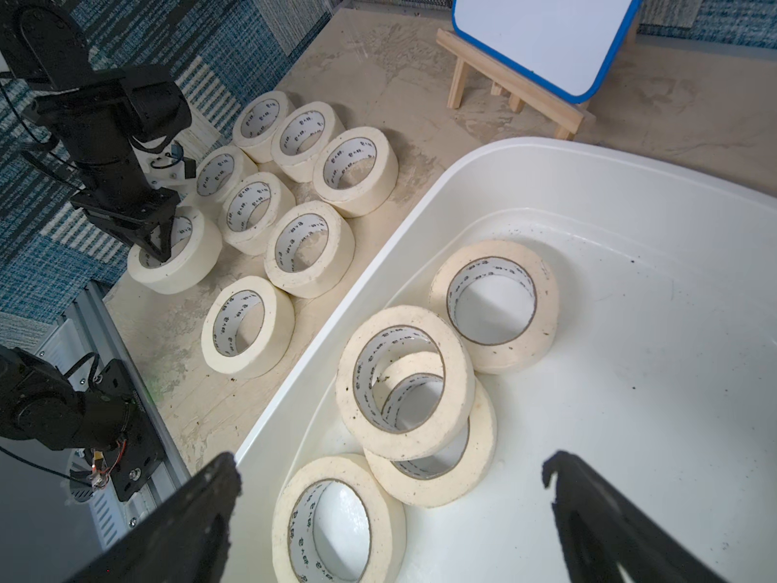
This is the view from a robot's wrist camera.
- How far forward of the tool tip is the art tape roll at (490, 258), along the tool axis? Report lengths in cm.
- 23.9 centimeters
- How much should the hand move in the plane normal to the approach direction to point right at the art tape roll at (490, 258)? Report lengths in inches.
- 3.6 inches to the right and 1.2 inches down
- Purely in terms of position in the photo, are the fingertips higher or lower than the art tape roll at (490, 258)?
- lower
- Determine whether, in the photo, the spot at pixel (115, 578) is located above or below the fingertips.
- below
